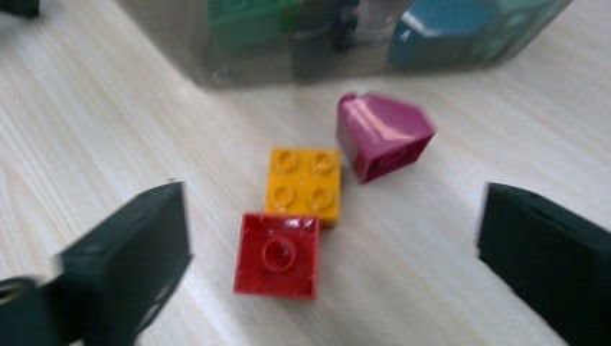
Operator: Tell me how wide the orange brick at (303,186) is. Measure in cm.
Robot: ~3.1 cm
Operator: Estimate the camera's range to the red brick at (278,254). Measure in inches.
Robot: ~5.0 in
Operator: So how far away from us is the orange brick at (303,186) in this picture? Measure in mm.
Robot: ~136 mm
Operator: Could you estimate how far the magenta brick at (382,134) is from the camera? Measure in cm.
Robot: ~12.9 cm
